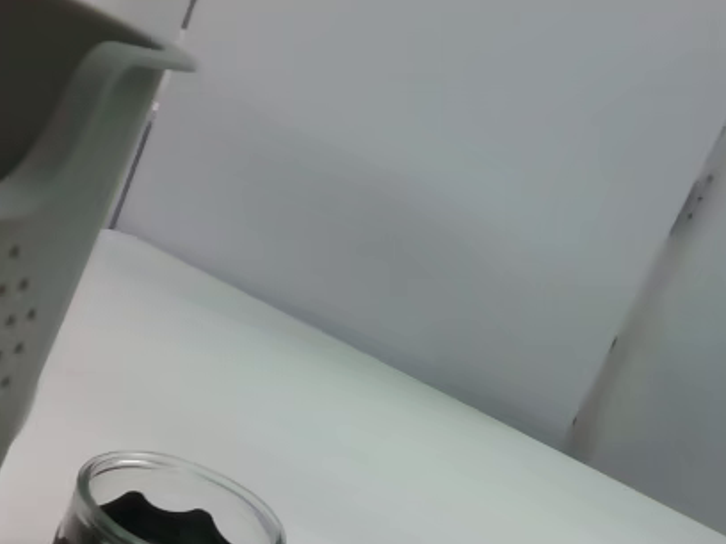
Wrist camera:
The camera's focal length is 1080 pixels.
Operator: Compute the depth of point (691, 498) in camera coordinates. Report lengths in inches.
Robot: 32.5 inches.
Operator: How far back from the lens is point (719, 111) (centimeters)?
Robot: Looks like 77.4 centimeters.
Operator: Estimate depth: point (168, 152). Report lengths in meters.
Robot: Its depth is about 0.857 meters.
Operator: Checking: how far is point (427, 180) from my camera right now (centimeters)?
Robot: 82.2 centimeters, roughly.
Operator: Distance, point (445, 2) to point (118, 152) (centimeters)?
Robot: Around 54.6 centimeters.
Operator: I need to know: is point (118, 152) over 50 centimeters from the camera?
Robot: No.
